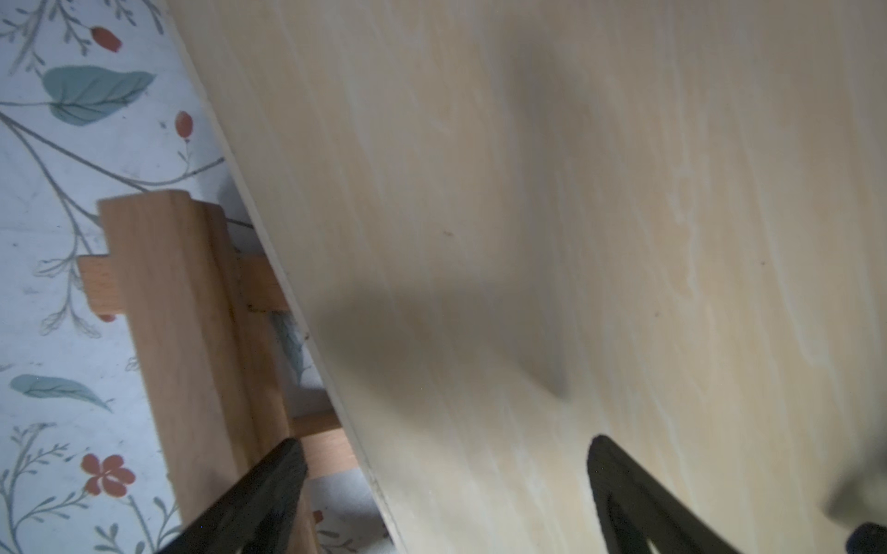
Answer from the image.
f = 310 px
What's the approach-axis offset to the board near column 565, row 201 from the fingertips in cm? Just the number. -> 3.8
What's the approach-axis offset to the wooden strip near column 97, row 278 from the fingertips in cm? Just the number. -> 2.8
in gripper frame, up/down to the board in cm? Just the number. Use signs: + is down. -> -6.3
sideways + vertical offset from gripper axis to the wooden strip near column 97, row 278
Use cm. Just the number. Count right and down as positive. -> [-11.3, -4.2]
